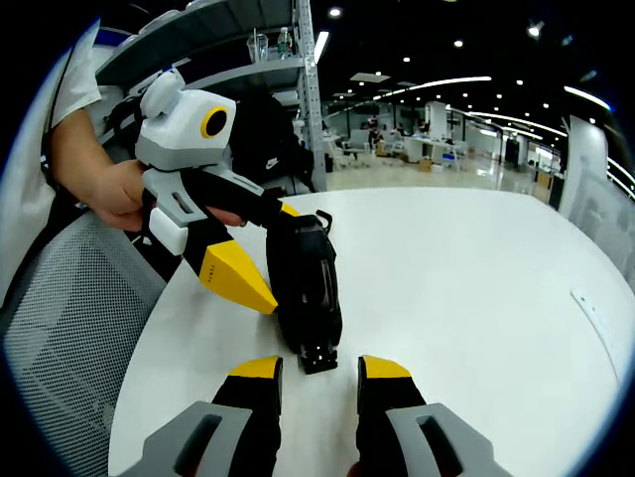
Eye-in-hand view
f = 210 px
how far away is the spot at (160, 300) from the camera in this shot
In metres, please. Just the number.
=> 0.22
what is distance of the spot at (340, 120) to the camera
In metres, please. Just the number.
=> 4.89
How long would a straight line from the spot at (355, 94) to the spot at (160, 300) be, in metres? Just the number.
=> 6.29
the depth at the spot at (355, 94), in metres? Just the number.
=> 4.56
